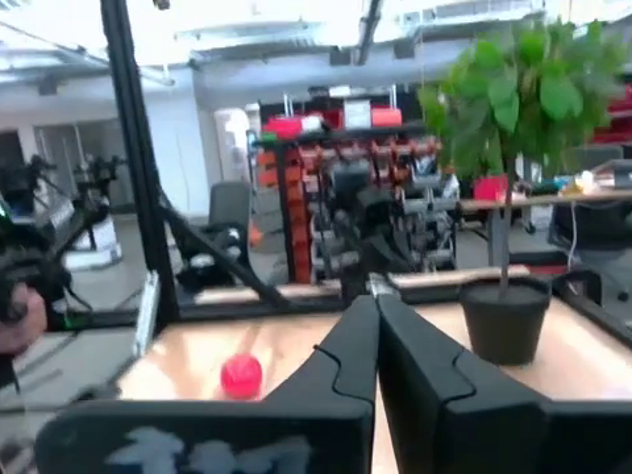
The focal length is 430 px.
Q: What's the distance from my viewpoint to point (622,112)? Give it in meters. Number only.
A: 3.69
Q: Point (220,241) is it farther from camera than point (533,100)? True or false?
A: True
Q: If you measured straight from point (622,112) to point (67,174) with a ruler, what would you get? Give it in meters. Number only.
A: 5.63
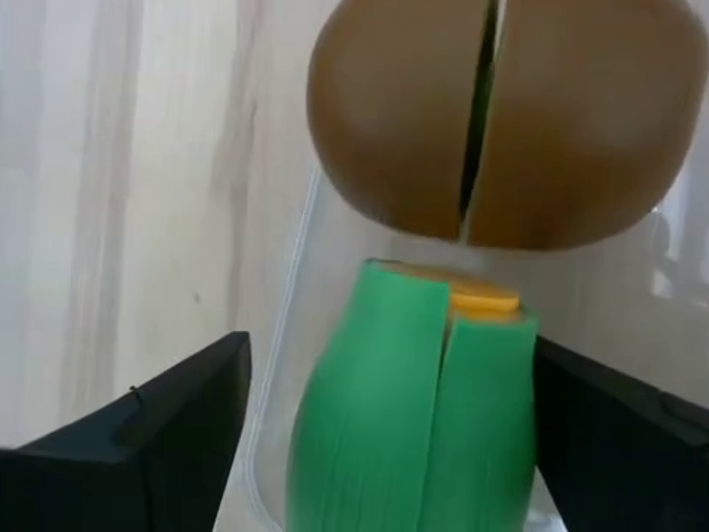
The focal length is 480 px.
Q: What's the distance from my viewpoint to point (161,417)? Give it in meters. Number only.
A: 0.06
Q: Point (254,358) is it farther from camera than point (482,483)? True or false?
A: True
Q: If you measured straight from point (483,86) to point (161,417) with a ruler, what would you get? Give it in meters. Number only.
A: 0.07
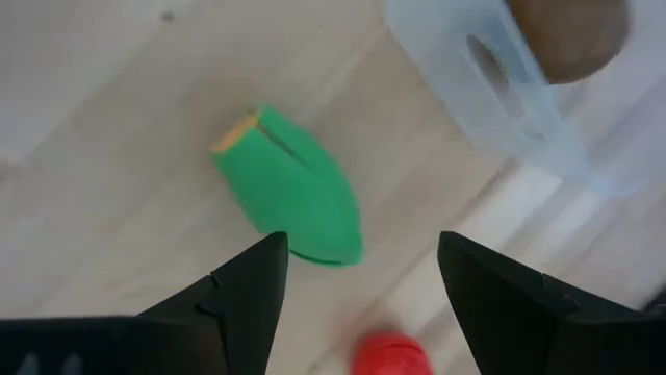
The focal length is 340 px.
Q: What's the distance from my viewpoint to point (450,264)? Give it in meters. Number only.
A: 0.10
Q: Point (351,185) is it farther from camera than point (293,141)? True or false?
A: True
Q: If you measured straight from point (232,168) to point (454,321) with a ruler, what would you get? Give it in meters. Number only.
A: 0.20
